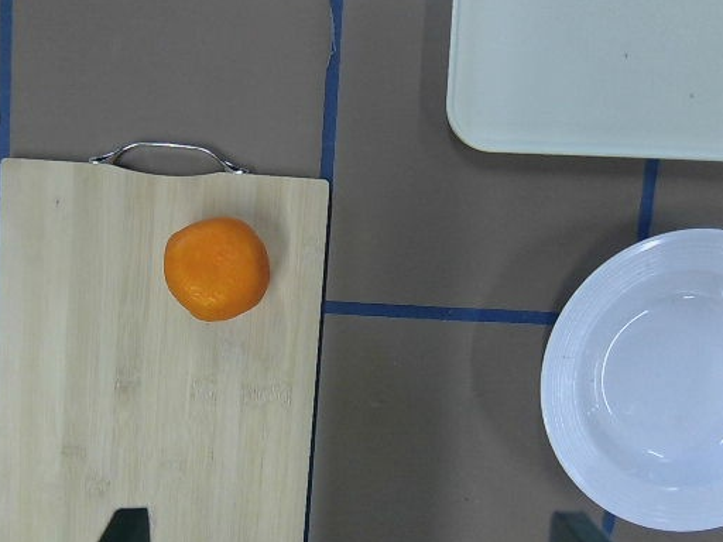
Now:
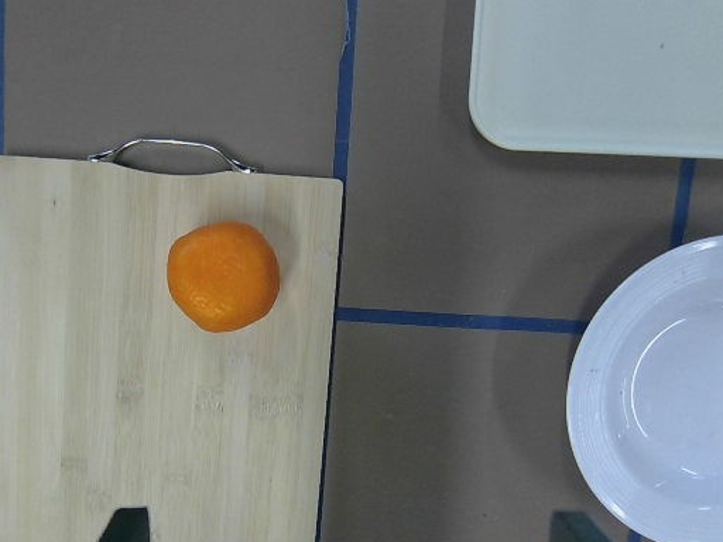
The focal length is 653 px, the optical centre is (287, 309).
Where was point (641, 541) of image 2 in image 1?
[615, 521]
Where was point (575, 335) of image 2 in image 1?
[547, 325]
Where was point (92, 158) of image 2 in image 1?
[93, 161]
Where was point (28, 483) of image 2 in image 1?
[30, 470]
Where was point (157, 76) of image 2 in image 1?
[154, 84]
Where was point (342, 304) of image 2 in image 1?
[329, 297]
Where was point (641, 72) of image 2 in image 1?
[605, 80]
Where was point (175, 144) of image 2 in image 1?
[172, 147]
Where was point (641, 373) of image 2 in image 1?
[611, 361]
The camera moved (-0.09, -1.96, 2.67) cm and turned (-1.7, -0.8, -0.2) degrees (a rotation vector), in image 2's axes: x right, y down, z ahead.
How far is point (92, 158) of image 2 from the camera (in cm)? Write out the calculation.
Same point in image 1: (93, 161)
Lens distortion: small
Without the rotation = (93, 161) rotated by (1.7, 0.8, 0.2) degrees = (102, 140)
Parallax in y = 140 − 158 = -18 px
Pixels from centre = 140 − 309 = -169 px
Depth = (focal length × move down − pixels from centre × move ahead) / parallax = (653 × (-1.96) − (-169) × 2.67) / (-18) = (-1279.88 − (-451.23)) / (-18) = -828.65 / (-18) = 46.0 cm
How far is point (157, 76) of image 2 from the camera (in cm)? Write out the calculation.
Same point in image 1: (154, 84)
Lens distortion: small
Without the rotation = (154, 84) rotated by (1.7, 0.8, 0.2) degrees = (163, 62)
Parallax in y = 62 − 76 = -14 px
Pixels from centre = 62 − 309 = -247 px
Depth = (focal length × move down − pixels from centre × move ahead) / parallax = (653 × (-1.96) − (-247) × 2.67) / (-14) = (-1279.88 − (-659.49)) / (-14) = -620.39 / (-14) = 44.3 cm
